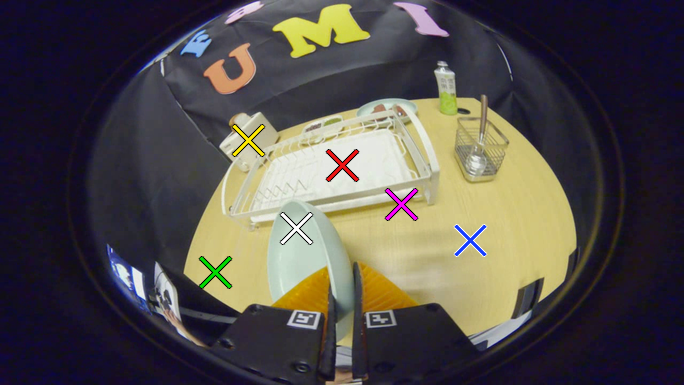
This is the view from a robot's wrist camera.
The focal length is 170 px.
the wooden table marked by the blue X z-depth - 20.4 cm.
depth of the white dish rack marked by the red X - 38.3 cm.
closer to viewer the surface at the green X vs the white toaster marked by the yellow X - The surface at the green X.
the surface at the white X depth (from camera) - 22.7 cm.
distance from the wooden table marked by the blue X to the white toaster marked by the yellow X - 63.1 cm.
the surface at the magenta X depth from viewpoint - 28.5 cm.
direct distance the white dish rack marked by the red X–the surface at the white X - 21.0 cm.
